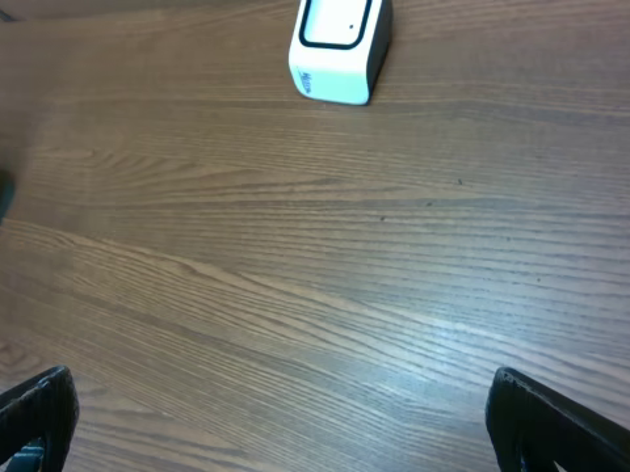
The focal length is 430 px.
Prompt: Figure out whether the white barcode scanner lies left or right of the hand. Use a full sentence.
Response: The side of the gripper that the white barcode scanner is on is the right.

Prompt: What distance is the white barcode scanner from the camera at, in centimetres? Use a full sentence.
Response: The range from the camera to the white barcode scanner is 42.9 centimeters.

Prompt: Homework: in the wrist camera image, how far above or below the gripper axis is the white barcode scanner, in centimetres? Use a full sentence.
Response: The TCP, moving up or down in the tool frame to center on the white barcode scanner, needs to go 8.4 centimeters up.

